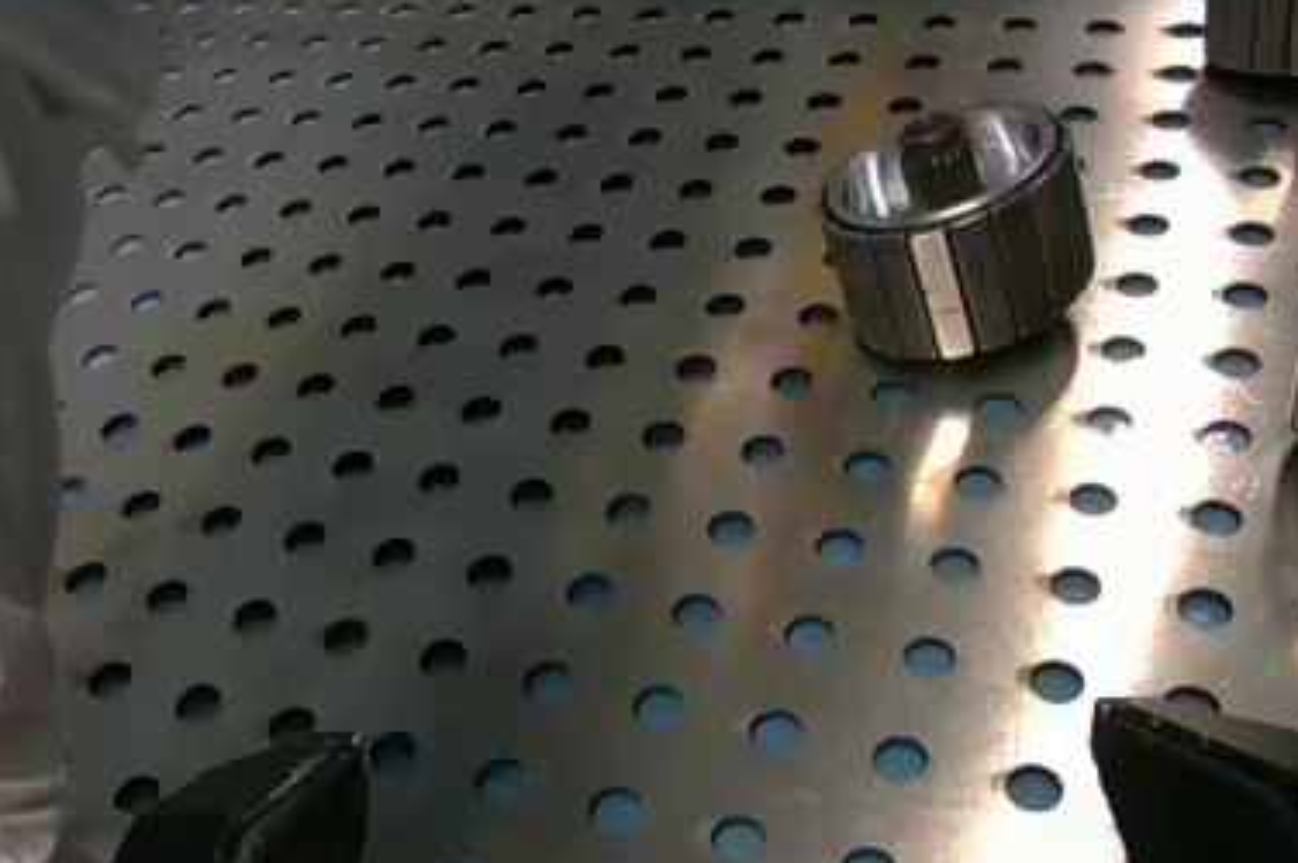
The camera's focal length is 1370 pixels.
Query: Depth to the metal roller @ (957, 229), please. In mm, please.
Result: 193 mm
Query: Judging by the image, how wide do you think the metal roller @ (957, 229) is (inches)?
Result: 1.4 in
